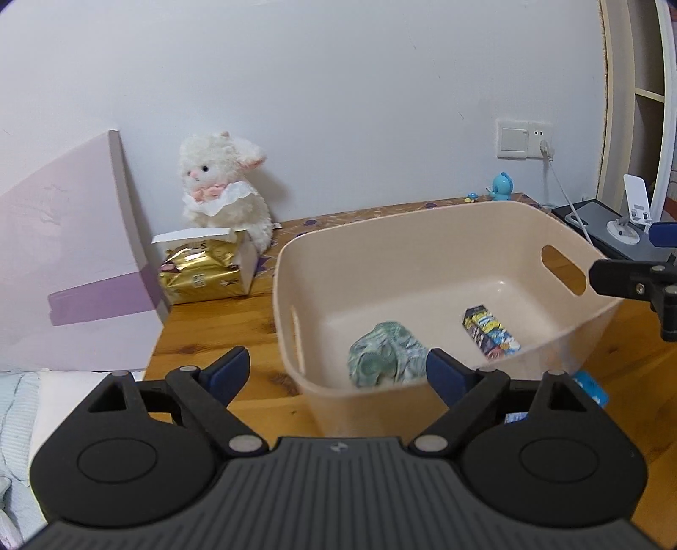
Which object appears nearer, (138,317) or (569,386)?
(569,386)

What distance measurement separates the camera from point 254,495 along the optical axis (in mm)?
44

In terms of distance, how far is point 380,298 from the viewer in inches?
14.97

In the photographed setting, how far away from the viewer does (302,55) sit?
466mm

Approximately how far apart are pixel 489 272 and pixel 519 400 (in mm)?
332

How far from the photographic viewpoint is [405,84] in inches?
20.33

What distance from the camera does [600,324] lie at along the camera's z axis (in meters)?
0.185

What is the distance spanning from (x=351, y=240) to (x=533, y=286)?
0.767 feet

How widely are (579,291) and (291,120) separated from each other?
564 millimetres

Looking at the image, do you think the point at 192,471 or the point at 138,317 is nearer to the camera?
the point at 192,471

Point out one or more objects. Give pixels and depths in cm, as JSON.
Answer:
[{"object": "pale purple board", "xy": [72, 262], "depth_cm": 52.0}, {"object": "green plaid scrunchie", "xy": [387, 360], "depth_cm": 27.7}, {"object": "small colourful printed box", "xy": [491, 332], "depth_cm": 29.7}, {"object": "white plush bunny", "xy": [224, 191], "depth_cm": 47.4}, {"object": "gold tissue pack", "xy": [203, 271], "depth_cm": 43.2}, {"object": "beige plastic bin", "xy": [423, 229], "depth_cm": 34.5}]

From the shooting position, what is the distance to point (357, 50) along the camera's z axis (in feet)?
1.546

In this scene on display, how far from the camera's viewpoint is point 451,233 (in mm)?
353

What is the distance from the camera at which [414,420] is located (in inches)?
7.51

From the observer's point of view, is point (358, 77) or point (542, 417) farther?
point (358, 77)

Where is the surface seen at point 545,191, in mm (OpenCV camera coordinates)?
(527, -216, 670)

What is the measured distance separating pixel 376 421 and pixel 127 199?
2.029ft

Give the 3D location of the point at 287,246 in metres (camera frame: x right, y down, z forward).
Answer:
(-0.052, -0.028, 0.306)
